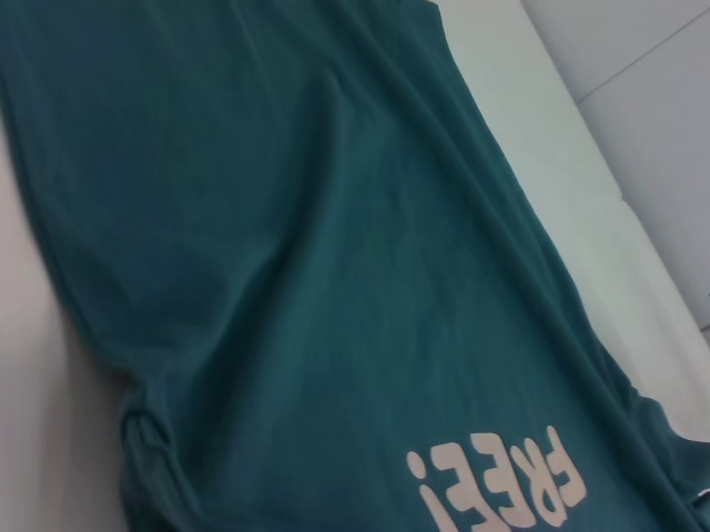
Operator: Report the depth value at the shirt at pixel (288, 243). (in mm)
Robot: Approx. 326 mm.
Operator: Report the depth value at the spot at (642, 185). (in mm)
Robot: Approx. 956 mm.
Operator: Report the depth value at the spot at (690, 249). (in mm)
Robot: Approx. 910 mm.
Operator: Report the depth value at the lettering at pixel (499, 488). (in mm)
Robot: Approx. 361 mm.
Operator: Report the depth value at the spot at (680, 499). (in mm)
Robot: Approx. 465 mm.
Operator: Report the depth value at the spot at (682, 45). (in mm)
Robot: Approx. 926 mm.
